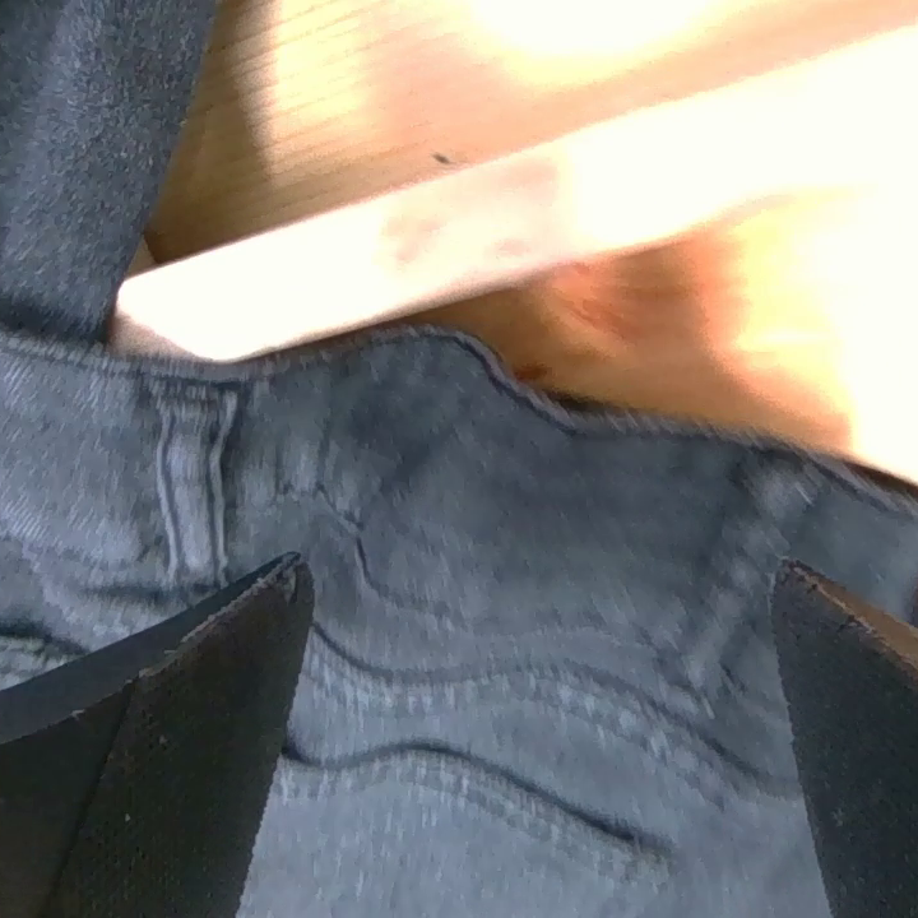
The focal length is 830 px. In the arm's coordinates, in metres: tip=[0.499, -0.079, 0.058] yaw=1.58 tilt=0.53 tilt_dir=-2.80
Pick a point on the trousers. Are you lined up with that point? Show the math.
Trousers: pixel (481, 534)
Spot straight below the gripper: (565, 508)
Offset right in the image ~ -0.018 m
Offset up in the image ~ -0.007 m
Image right, in the arm's axes = (cos(yaw), sin(yaw)) = (cos(1.58), sin(1.58)) = (-0.009, 1.000)
Image up, in the arm's axes = (-sin(yaw), cos(yaw)) = (-1.000, -0.009)
Move = offset right * image right + offset up * image up = -0.018 * (-0.009, 1.000) + (-0.007) * (-1.000, -0.009) = (0.007, -0.018) m
Goal = tip + move = (0.499, -0.079) + (0.007, -0.018) = (0.506, -0.097) m
Distance to move = sqrt(0.007**2 + (-0.018)**2) = 0.019 m
Lined up (within 0.02 m)? 0.019 < 0.02, so yes
